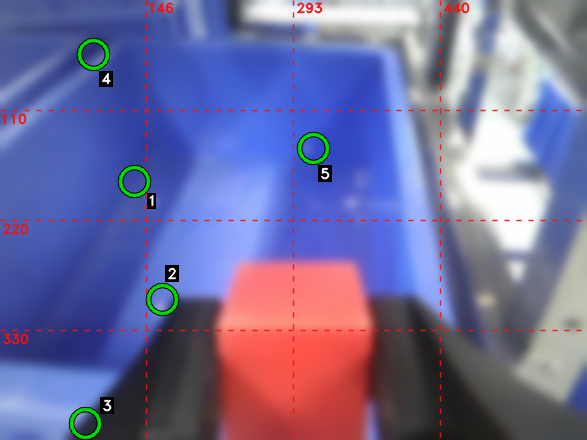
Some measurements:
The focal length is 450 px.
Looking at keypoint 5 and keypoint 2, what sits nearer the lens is keypoint 2.
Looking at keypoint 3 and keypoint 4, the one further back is keypoint 4.
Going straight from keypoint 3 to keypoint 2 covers 405 millimeters.
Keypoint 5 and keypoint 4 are 303 millimeters apart.
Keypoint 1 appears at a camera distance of 603 millimeters.
